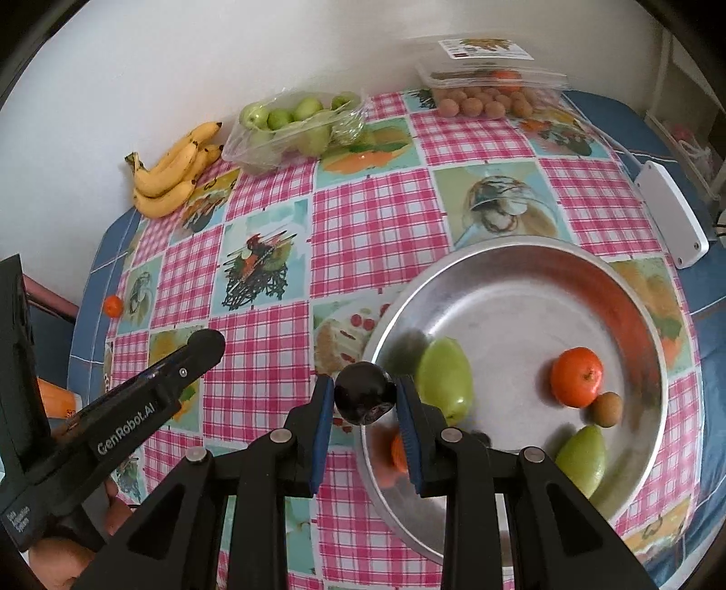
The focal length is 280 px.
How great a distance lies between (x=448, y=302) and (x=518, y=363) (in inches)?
2.68

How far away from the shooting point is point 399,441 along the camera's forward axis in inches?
6.11

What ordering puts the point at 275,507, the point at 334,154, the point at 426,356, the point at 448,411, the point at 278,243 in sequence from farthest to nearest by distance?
the point at 334,154 > the point at 278,243 > the point at 426,356 > the point at 448,411 > the point at 275,507

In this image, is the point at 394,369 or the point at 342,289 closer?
the point at 394,369

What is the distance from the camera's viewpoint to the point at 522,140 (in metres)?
0.23

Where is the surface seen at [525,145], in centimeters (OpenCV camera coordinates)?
(17.7, -18.1, 22.4)

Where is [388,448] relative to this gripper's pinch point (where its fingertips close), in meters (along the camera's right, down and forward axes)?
(0.016, 0.052, 0.035)

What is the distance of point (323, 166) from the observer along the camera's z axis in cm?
28.6

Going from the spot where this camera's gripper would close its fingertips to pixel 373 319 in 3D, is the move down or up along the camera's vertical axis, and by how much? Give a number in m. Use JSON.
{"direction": "up", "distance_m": 0.031}

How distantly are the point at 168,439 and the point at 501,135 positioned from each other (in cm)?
50.4

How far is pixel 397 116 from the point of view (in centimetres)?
29.6

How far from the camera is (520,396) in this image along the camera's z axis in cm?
16.5

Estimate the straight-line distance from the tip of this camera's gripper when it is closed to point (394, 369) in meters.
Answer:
0.06

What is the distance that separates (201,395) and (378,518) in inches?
7.83

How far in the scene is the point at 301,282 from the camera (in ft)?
0.80

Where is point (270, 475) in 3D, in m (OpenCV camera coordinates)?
(-0.024, 0.042, 0.060)

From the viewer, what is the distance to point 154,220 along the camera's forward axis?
39.1cm

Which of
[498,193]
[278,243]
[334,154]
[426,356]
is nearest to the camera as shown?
[426,356]

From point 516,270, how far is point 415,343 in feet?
0.30

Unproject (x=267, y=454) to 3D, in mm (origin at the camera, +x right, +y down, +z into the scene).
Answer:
(-27, 41, 68)

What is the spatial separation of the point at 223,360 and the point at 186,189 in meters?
0.30

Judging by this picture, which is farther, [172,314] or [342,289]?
[172,314]

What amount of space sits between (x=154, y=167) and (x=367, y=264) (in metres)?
0.44

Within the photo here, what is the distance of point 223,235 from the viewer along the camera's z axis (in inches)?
11.70

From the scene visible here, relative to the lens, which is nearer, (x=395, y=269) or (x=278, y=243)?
(x=395, y=269)

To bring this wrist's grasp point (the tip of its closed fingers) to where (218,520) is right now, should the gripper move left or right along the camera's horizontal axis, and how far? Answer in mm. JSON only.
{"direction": "left", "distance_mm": 41}

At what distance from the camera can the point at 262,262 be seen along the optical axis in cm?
26.6
